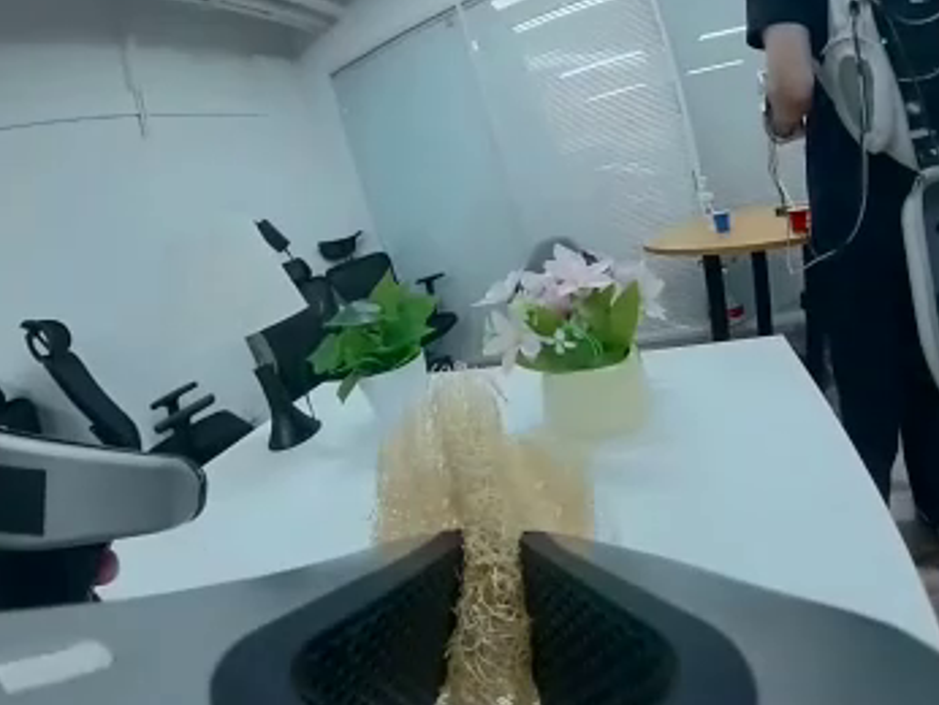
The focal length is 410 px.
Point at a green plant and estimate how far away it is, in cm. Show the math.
Pixel: (378, 334)
Edge pixels: (321, 373), (429, 296)
Size in the image = √((429 − 321)² + (373 − 296)²) = 133 px
Real size ≈ 18.6 cm
Depth = focal length × real size / size in the image = 410 × 18.6 / 133 = 57.3 cm
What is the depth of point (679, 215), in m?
2.128
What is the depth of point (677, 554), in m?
0.257
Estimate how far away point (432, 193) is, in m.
2.611
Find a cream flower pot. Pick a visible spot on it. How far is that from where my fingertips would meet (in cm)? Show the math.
Where the fingertips would meet: pixel (478, 527), depth ≈ 10.7 cm
Cream flower pot: pixel (606, 402), depth ≈ 41.3 cm
Ahead = object depth − fingertip depth = 41.3 − 10.7 = 30.6 cm
Right of the fingertips ≈ 11.3 cm
Down from the fingertips ≈ 1.7 cm
Distance = √(ahead² + right² + down²) = √(30.6² + 11.3² + 1.7²) = 32.7 cm
